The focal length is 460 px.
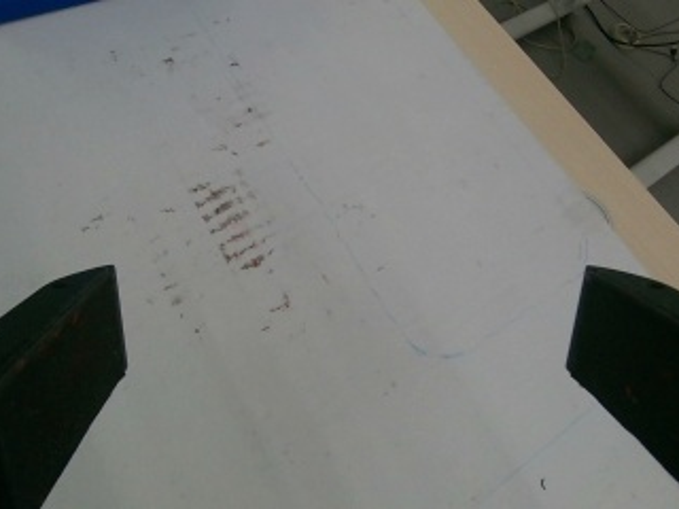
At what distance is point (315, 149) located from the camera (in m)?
0.346

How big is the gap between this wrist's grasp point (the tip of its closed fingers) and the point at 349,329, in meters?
0.188

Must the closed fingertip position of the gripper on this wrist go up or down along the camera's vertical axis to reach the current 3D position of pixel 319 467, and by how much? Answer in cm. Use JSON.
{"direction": "down", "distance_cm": 11.4}

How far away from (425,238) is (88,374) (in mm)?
284

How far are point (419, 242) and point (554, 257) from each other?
4.22 inches

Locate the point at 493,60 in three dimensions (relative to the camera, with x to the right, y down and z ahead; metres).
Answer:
(0.143, -0.182, 0.444)

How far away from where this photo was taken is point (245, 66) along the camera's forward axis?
0.364 metres

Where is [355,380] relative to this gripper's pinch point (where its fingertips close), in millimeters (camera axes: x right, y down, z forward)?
(10, 71, 172)

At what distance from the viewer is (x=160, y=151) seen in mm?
315

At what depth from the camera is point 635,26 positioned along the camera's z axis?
5.584ft

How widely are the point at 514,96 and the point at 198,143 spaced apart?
0.286m

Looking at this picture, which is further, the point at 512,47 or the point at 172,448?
the point at 512,47

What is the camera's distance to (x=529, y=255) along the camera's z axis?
353 millimetres

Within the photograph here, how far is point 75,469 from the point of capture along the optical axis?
229mm

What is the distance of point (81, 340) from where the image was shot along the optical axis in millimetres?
74

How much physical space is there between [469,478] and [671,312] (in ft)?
0.776

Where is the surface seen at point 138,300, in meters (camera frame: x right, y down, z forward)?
(-0.122, 0.028, 0.272)

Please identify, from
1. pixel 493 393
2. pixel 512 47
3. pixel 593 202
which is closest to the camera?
pixel 493 393

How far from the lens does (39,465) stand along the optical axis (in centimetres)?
6.2

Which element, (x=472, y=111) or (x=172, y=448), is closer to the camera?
(x=172, y=448)

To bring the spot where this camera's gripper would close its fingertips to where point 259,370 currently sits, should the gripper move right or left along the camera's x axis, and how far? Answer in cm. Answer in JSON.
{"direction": "left", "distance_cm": 4.7}

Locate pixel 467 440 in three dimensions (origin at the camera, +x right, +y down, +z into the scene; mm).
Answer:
(77, 113, 287)

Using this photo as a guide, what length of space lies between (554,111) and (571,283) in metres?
0.175

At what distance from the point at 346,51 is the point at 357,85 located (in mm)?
37

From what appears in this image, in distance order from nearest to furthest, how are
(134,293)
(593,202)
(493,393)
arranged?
(134,293)
(493,393)
(593,202)

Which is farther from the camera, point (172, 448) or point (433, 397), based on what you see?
point (433, 397)

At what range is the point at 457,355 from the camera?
0.308 metres
